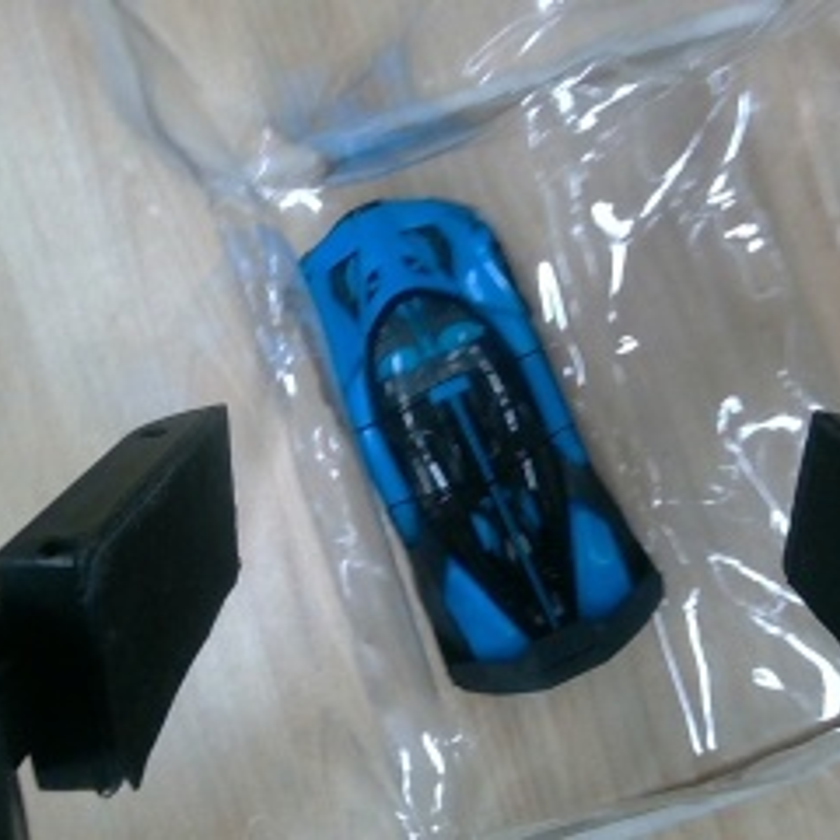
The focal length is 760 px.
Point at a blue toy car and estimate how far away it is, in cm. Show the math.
Pixel: (477, 435)
Edge pixels: (355, 210), (577, 673)
Apparent size = √((577 - 355)² + (673 - 210)²) = 513 px
Physical size ≈ 15.3 cm
Depth = focal length × physical size / apparent size = 760 × 15.3 / 513 = 22.7 cm
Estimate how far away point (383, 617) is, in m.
0.251
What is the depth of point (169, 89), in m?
0.247
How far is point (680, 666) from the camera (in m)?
0.256
